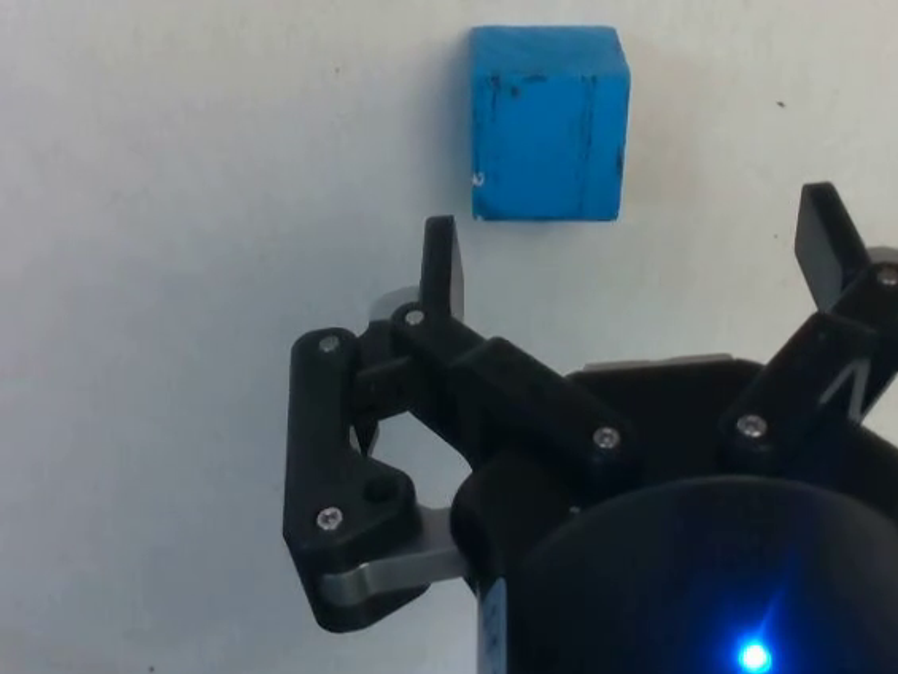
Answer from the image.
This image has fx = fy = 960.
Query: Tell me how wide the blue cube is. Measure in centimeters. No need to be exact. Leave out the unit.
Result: 5
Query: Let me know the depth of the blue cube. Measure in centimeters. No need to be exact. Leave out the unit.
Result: 30
